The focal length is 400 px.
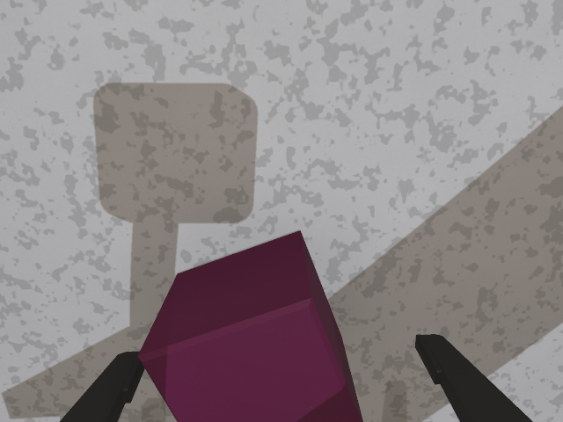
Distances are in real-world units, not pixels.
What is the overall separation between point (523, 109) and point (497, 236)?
1.79 inches

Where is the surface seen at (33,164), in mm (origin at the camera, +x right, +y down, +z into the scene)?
(-83, -15, 135)

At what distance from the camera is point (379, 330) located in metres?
0.159

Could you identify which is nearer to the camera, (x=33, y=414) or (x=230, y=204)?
(x=230, y=204)

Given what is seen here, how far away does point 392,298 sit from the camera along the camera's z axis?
6.08 inches

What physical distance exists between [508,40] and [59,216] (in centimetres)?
15.9

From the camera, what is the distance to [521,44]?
0.411 feet

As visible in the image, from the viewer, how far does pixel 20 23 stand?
12.1 centimetres

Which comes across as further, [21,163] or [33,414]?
[33,414]

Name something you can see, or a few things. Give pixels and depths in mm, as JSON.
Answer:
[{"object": "block", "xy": [252, 342], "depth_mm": 103}]

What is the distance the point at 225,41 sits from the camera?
4.87 inches

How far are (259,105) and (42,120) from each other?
70 mm

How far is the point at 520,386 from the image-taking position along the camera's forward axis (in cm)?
16.9

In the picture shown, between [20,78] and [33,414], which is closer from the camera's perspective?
[20,78]

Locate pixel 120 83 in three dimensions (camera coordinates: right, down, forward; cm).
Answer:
(-5.1, -4.0, 12.7)

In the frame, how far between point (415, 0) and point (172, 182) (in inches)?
3.77

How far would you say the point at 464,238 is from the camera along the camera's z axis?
0.147 metres

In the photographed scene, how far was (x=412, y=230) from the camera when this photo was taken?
5.72 inches
